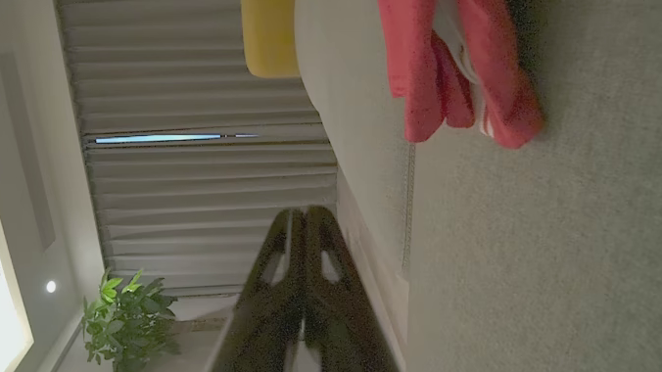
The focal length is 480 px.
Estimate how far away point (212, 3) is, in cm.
349.0
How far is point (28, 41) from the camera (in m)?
3.459
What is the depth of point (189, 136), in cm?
383.2
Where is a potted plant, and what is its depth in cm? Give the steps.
Position in the image: (126, 317)
Opposite edges: (83, 336), (172, 327)
Span in pixels = sqrt((172 - 83)^2 + (336 - 327)^2) = 89 px
Actual span: about 62.0 cm
Depth = focal length * actual span / span in pixels = 480 * 62.0 / 89 = 334.4 cm
